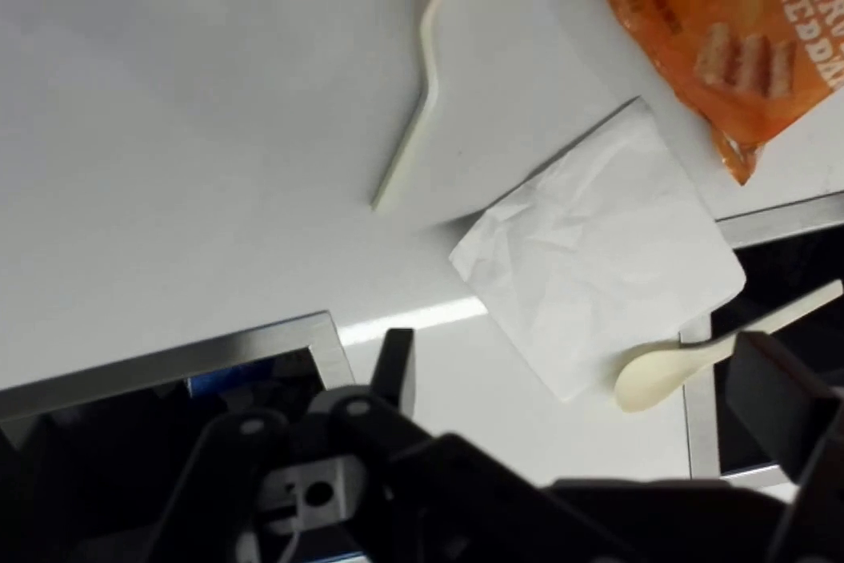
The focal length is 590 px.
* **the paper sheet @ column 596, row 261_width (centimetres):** 12.0
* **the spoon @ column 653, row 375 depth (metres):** 0.334
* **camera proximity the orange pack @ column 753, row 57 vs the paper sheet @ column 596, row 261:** orange pack
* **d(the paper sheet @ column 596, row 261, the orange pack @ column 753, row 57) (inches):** 4.7
